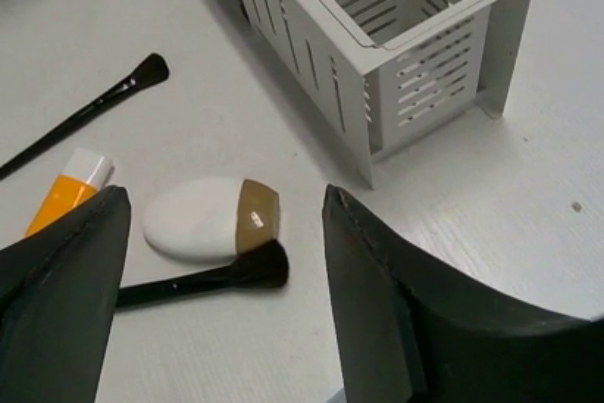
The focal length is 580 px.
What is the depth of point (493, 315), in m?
0.071
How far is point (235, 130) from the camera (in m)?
0.451
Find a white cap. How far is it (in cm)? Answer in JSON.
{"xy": [88, 165], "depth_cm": 44.5}
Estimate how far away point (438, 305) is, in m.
0.076
